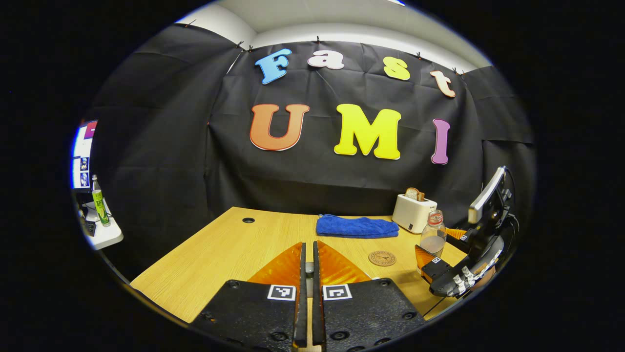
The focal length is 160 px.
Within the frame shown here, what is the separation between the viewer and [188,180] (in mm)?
593

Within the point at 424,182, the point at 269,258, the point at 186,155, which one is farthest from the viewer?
the point at 424,182

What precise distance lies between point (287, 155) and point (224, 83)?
684 mm

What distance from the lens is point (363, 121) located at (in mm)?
691

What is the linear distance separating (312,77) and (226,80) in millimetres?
543

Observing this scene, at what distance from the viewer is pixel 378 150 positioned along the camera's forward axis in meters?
0.696

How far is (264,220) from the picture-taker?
0.618 m

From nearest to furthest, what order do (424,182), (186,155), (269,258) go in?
(269,258)
(186,155)
(424,182)

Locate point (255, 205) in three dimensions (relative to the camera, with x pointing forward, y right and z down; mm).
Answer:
(745, -281, 154)

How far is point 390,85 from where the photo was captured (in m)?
0.656

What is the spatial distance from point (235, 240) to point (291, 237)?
0.190m

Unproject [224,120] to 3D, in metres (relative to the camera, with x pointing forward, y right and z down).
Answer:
(0.690, -0.462, -0.354)

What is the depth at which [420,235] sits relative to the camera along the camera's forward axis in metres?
0.509

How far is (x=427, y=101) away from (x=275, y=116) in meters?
0.915

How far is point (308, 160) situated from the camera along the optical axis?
721mm

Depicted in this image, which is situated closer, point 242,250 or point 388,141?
point 242,250

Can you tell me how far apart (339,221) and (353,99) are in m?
0.672

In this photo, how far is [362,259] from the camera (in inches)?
15.26

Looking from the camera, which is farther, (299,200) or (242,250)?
(299,200)

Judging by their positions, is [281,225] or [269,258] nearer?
[269,258]

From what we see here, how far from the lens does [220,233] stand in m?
0.431

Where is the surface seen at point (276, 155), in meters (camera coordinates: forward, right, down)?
(0.720, -0.162, -0.127)

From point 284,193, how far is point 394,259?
565 millimetres
